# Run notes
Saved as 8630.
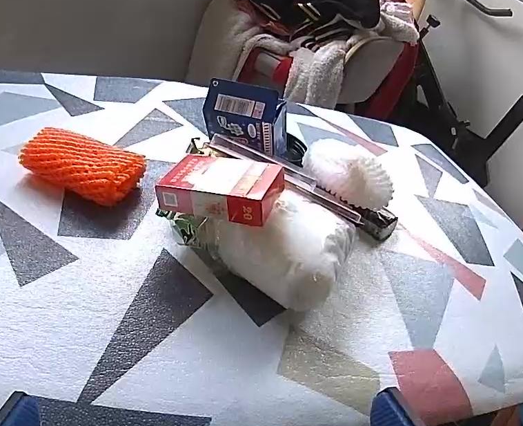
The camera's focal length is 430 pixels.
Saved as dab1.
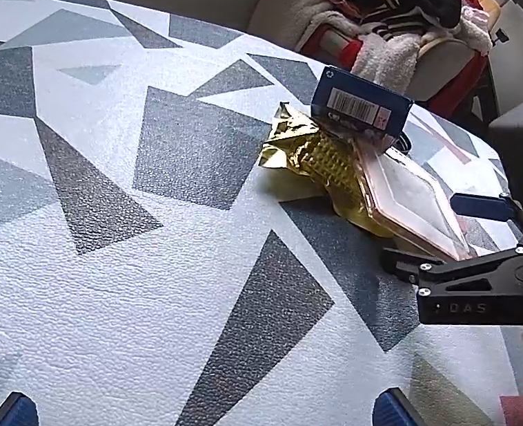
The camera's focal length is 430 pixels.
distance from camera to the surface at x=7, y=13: 38.2 cm
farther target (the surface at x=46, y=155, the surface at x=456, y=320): The surface at x=46, y=155
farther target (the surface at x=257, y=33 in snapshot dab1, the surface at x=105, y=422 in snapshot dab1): The surface at x=257, y=33 in snapshot dab1
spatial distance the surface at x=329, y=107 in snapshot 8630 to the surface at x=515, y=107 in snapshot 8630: 71.9 cm
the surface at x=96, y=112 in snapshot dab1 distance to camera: 29.9 cm
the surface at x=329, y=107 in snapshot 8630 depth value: 112.9 cm
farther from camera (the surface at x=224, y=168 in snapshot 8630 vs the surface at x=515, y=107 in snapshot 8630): The surface at x=515, y=107 in snapshot 8630
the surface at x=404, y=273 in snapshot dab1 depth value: 29.5 cm
